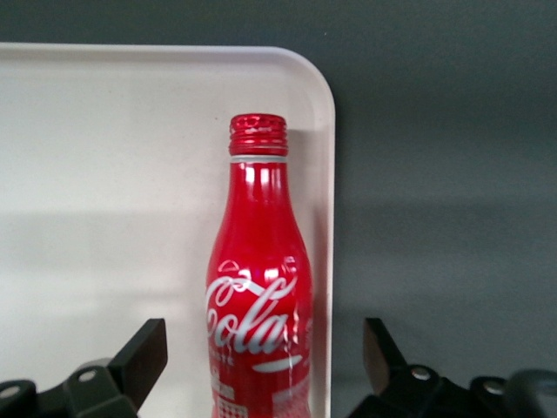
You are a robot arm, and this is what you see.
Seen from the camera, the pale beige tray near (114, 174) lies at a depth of 0.19 metres.
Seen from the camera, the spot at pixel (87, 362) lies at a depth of 0.19 metres.
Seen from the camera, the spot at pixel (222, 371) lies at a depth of 0.15 metres.
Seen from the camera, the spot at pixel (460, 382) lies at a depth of 0.21 metres.
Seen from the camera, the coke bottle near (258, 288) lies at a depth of 0.14 metres.
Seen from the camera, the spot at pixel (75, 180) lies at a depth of 0.19 metres.
